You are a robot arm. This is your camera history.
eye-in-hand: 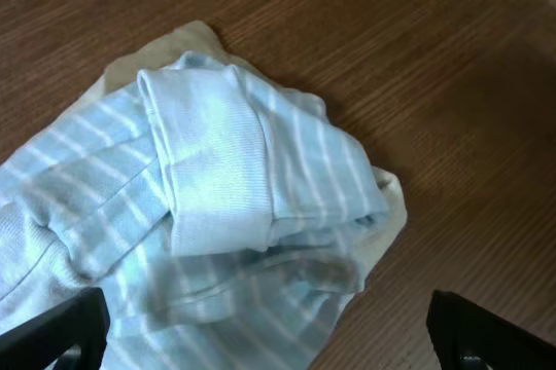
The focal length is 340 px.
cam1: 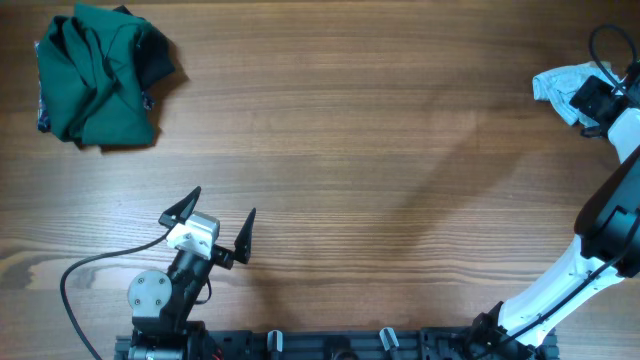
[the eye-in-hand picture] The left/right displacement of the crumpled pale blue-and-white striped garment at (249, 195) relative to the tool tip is 0.9 centimetres left.
